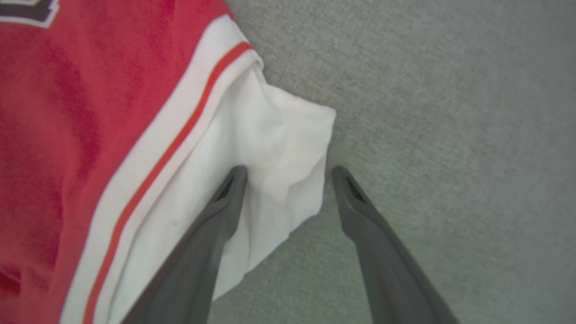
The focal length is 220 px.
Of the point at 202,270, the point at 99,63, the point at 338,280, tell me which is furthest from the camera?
the point at 338,280

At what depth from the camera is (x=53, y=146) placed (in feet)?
0.288

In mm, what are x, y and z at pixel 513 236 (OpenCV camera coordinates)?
(127, 43, 117)

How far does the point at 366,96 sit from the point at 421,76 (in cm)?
3.0

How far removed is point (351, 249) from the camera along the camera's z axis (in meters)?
0.106

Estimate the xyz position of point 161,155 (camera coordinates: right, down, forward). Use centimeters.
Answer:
(-5.1, -0.2, 8.8)

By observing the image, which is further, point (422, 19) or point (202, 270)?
point (422, 19)

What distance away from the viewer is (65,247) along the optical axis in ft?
0.297

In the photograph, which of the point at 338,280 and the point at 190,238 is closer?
the point at 190,238

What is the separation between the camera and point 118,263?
0.302 feet

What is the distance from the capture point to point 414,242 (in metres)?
0.110

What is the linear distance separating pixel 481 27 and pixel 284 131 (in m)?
0.116

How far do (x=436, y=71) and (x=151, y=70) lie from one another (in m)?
0.129

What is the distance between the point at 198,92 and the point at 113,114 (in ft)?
0.125

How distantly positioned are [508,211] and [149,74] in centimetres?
19.0

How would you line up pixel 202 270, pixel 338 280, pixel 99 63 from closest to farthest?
pixel 202 270 < pixel 99 63 < pixel 338 280

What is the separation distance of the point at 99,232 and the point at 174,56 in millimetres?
81

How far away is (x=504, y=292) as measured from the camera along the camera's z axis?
11.9 centimetres

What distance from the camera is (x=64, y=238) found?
90 millimetres

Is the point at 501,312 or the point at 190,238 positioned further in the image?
the point at 501,312

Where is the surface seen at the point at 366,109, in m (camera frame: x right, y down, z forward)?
(0.037, -0.023, 0.102)

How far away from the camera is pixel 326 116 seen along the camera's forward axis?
3.77 inches

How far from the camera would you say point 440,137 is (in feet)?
0.350
